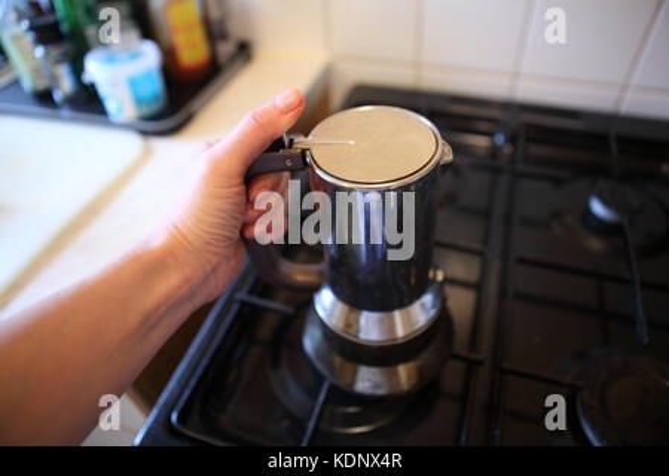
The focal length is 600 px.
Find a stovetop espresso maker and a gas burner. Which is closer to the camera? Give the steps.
Stovetop espresso maker: pixel (366, 249), depth ≈ 38.5 cm
Gas burner: pixel (338, 400), depth ≈ 46.4 cm
Depths: 38.5 < 46.4
Closer to the camera: stovetop espresso maker
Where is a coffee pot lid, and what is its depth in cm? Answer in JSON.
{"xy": [375, 146], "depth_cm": 36.9}
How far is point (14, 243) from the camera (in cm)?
53.5
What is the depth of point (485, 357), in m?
0.465
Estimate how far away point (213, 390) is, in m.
0.473
